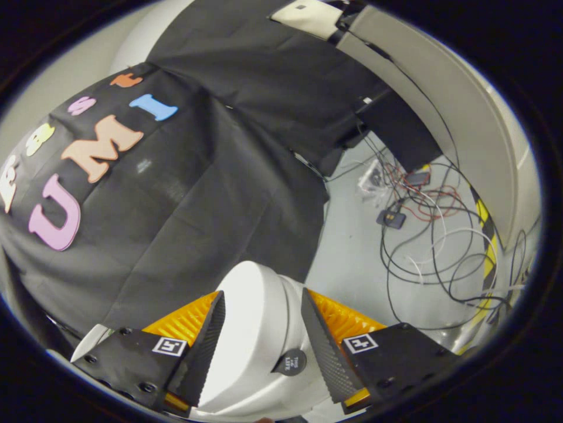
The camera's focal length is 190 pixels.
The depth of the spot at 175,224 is 25.4 inches.
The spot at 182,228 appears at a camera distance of 25.8 inches.
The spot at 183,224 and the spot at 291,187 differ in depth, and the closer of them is the spot at 183,224.
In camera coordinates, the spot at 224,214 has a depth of 30.1 inches.
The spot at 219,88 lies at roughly 35.3 inches from the camera.
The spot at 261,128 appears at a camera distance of 40.5 inches.
